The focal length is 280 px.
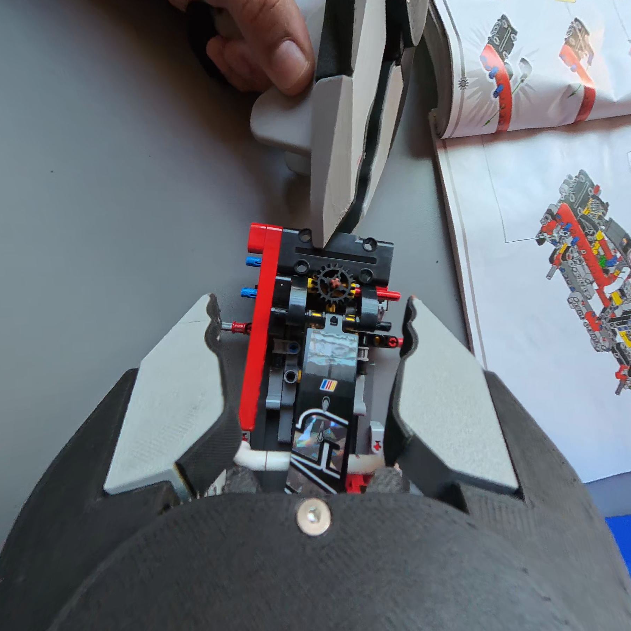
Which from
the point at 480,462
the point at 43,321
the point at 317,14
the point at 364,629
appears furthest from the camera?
the point at 43,321

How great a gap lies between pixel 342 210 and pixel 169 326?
127 mm

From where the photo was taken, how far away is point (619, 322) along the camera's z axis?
0.204 meters

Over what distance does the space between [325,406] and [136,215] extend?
168 mm

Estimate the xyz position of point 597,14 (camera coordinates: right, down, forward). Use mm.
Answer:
(187, -200, 195)

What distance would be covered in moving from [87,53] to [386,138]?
0.650 feet

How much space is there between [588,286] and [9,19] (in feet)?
1.371

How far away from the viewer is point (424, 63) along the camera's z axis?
20.4 centimetres

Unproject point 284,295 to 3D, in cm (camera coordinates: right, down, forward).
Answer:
(-1.5, -1.0, 13.9)

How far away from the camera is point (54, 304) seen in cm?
17.1

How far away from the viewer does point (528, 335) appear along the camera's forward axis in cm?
19.7

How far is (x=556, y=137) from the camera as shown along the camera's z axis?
20.5 centimetres

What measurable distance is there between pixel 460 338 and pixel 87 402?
244 mm

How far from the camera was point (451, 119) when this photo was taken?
0.592 ft

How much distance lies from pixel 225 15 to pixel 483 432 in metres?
0.214

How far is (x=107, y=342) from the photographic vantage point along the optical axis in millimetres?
173

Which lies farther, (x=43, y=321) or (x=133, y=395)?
(x=43, y=321)

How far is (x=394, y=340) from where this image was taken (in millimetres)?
162

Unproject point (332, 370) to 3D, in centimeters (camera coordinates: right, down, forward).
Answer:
(0.7, 2.4, 12.3)

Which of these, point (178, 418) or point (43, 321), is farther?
point (43, 321)

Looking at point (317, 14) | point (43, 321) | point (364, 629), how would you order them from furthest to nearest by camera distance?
1. point (43, 321)
2. point (317, 14)
3. point (364, 629)

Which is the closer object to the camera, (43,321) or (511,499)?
(511,499)

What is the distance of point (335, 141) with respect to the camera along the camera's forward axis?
0.118m
